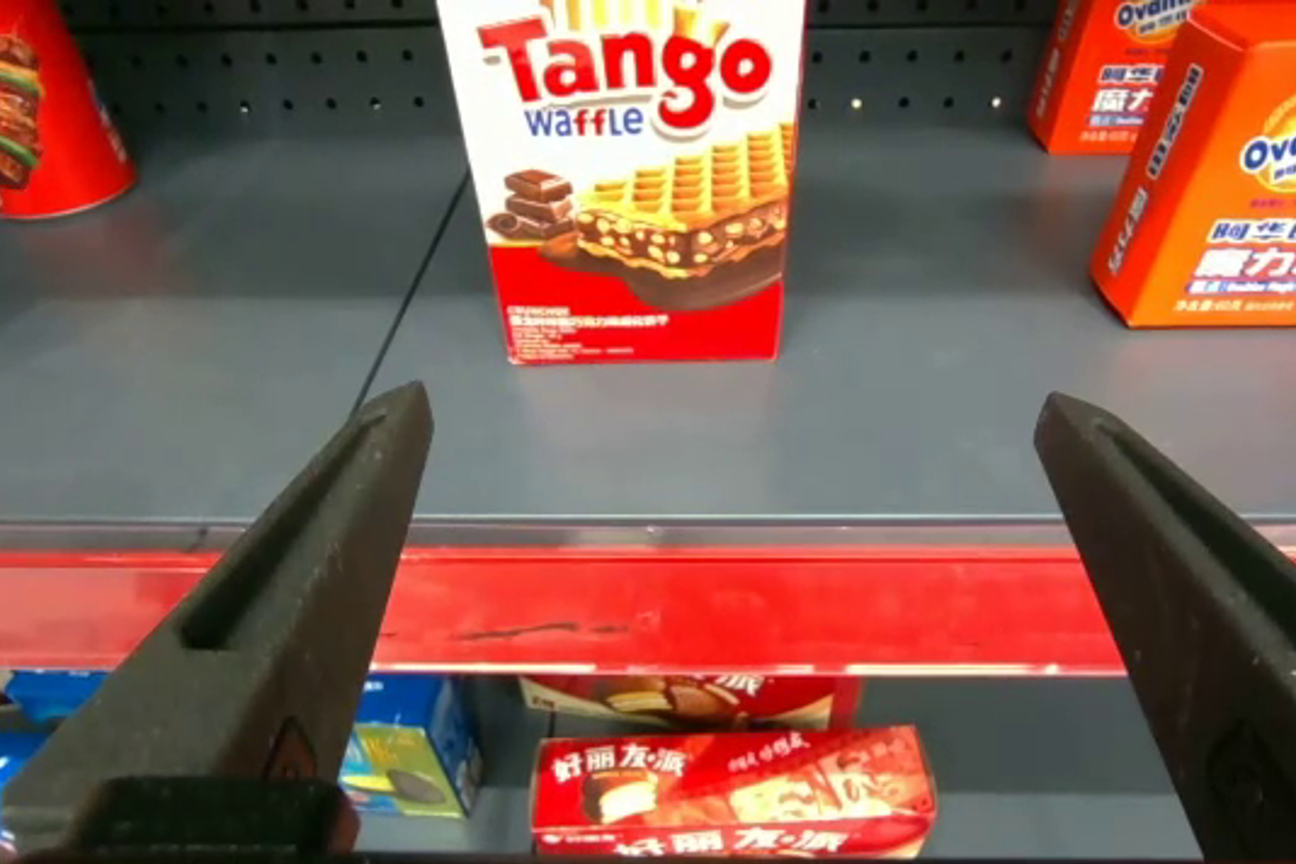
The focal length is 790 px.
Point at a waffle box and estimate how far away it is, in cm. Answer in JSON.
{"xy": [622, 171], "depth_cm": 24.9}
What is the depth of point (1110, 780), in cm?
58.5
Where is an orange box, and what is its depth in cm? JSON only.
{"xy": [1282, 171], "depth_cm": 25.9}
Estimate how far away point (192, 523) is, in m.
0.240
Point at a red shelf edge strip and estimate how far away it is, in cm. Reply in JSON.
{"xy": [712, 607], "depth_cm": 24.0}
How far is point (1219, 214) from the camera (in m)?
0.269
